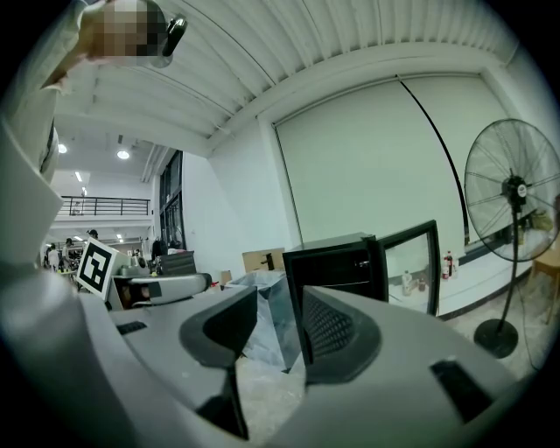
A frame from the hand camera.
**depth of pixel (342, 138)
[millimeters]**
1151 millimeters.

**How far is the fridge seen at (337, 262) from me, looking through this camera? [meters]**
Maybe 0.507 meters.

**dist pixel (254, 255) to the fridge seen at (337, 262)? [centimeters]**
Looks like 108.0 centimeters.

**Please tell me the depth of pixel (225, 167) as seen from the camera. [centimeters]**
Approximately 173.2 centimeters.

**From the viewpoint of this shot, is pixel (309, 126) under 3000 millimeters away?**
Yep

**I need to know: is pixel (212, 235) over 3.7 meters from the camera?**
Nope

